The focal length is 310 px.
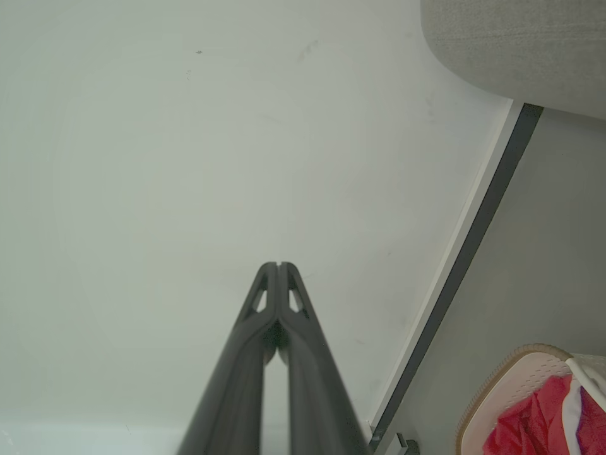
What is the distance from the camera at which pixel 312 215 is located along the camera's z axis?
0.628 m

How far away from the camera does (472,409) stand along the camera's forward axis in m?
0.476

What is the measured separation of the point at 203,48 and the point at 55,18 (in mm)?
215

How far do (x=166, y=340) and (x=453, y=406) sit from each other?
72.4cm

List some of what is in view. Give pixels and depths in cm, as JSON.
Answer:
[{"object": "seat", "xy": [561, 50], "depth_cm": 21.3}, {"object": "clothing", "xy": [536, 417], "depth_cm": 43.1}, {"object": "basket", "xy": [501, 379], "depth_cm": 43.9}]

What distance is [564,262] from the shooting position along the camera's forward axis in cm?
51.6

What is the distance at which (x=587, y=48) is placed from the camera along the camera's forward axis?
0.638 ft

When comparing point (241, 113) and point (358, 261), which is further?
point (358, 261)

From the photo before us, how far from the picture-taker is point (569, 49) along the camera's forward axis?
0.681 feet

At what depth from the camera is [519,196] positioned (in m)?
0.615

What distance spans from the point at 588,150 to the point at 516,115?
0.128 metres

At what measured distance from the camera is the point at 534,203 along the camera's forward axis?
58.3 cm

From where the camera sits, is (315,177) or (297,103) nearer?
(297,103)

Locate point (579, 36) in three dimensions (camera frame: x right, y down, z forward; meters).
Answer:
(0.168, -0.116, 0.195)

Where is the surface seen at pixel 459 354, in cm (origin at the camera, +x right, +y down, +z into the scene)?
(37.2, 30.4, 73.1)

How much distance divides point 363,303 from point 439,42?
55.7cm

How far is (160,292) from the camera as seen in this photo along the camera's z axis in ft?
2.198

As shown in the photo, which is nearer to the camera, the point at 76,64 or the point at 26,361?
the point at 76,64
